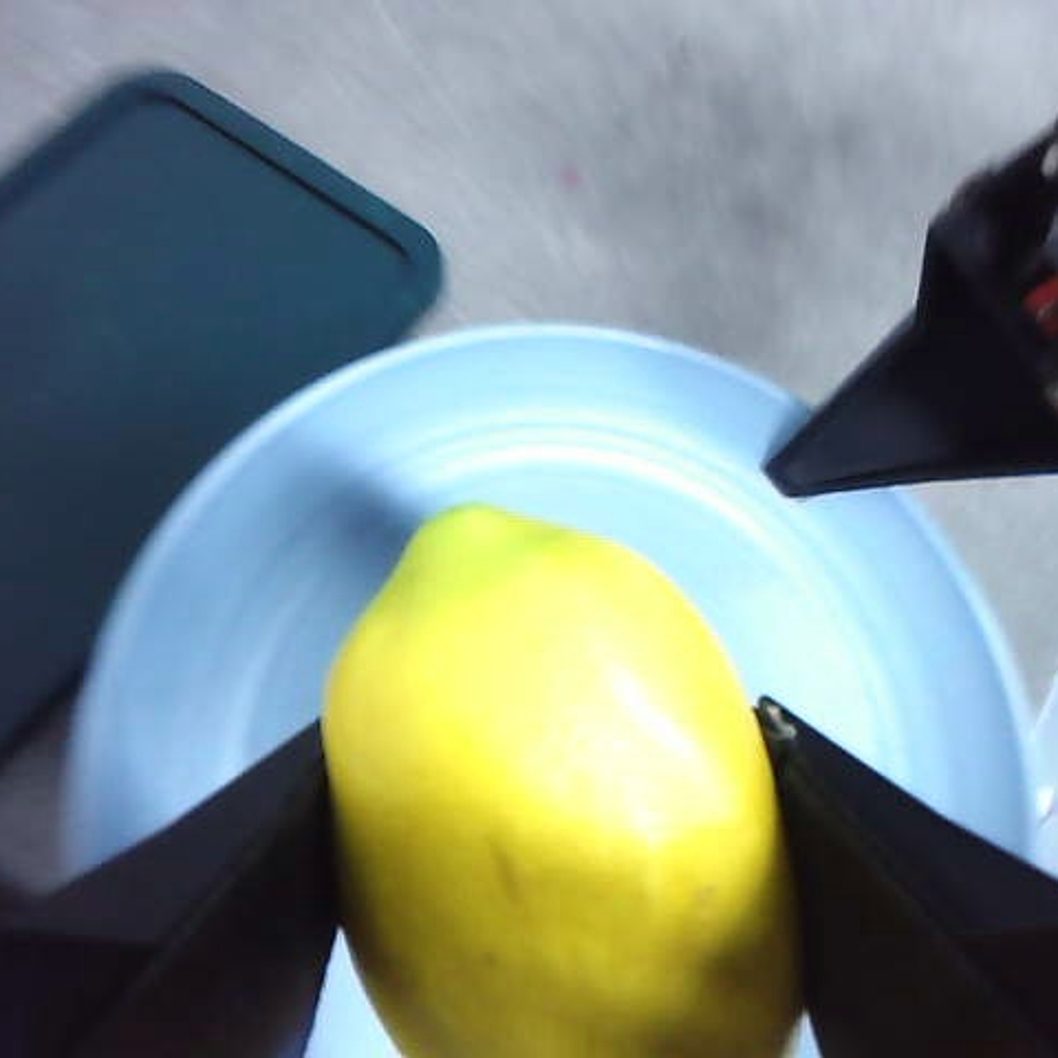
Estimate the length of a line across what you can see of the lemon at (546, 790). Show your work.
Physical span: about 4.7 cm
Edges: (335, 816), (768, 764)
Apparent span = sqrt((768 - 335)^2 + (816 - 764)^2) = 436 px
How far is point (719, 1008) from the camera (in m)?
0.095
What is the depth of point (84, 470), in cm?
33.7
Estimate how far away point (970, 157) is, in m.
0.439
